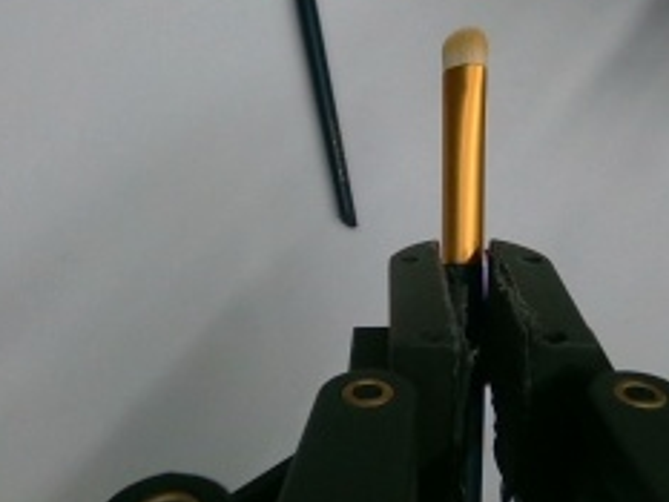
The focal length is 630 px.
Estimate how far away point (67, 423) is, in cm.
16.9
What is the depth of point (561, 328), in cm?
8.0
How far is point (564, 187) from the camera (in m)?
0.233
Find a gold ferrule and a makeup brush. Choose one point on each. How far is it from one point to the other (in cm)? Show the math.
Gold ferrule: pixel (463, 76), depth ≈ 9.0 cm
Makeup brush: pixel (340, 199), depth ≈ 20.8 cm
Difference across the image ≈ 3.2 cm
Depth difference = 20.8 - 9.0 = 11.8 cm
Straight-line distance = sqrt(difference across the image^2 + depth difference^2) = sqrt(3.2^2 + 11.8^2) = 12.2 cm
